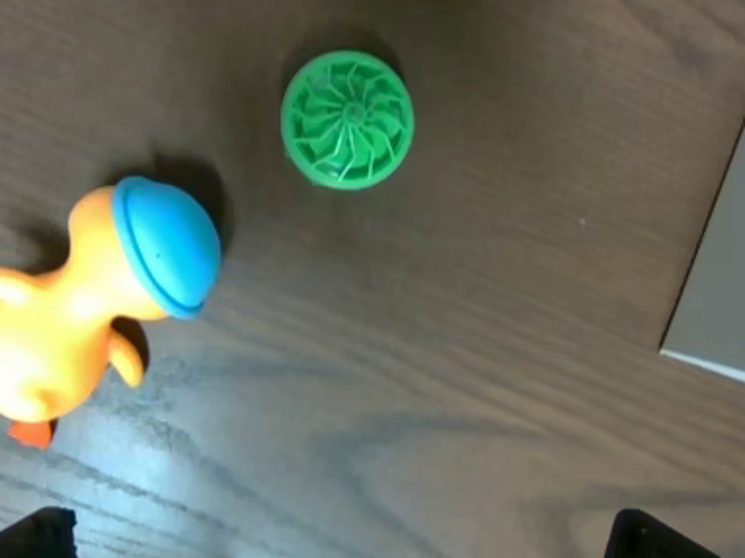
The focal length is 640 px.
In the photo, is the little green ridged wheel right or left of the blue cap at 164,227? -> Right
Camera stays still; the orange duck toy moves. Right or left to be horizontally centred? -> Right
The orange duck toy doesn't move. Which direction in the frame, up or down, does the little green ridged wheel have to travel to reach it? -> Down
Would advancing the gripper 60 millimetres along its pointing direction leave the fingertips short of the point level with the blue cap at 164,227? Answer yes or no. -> Yes
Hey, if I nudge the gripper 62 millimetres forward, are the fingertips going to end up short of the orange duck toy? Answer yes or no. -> Yes
